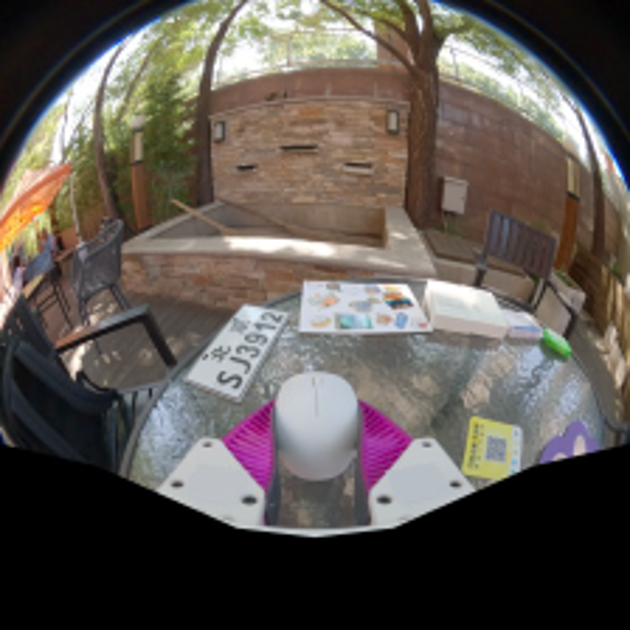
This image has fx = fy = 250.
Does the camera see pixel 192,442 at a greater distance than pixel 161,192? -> No
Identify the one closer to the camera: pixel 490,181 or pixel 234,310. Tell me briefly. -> Pixel 234,310, it seems.
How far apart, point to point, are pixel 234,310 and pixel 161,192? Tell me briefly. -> Roughly 7.8 ft in a straight line.
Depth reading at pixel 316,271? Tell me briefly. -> Depth: 4.4 ft.
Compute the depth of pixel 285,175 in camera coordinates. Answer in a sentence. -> It's 9.1 ft away.
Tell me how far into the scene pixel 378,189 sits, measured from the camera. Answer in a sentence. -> I'd say 8.6 ft.
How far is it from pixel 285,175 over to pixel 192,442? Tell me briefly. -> Approximately 10.5 ft.
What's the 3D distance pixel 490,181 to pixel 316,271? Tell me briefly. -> 9.8 ft
